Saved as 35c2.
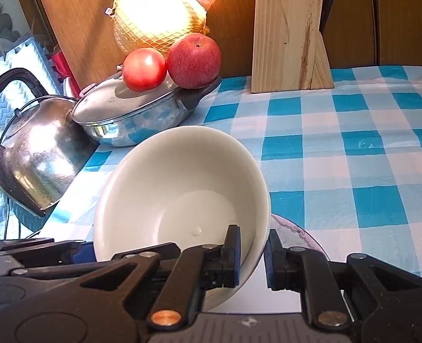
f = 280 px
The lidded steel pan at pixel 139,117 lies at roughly 42.5 centimeters from the camera.
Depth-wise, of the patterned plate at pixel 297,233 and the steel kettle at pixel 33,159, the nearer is the patterned plate.
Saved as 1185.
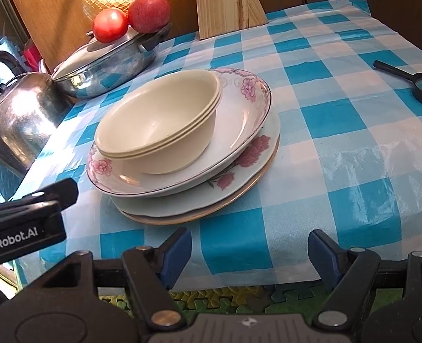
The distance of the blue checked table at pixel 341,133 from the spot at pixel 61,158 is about 40.1 centimeters.
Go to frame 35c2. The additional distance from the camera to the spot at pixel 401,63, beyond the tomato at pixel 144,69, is 6.9 centimeters.
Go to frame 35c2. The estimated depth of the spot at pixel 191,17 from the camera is 44.0 centimeters.
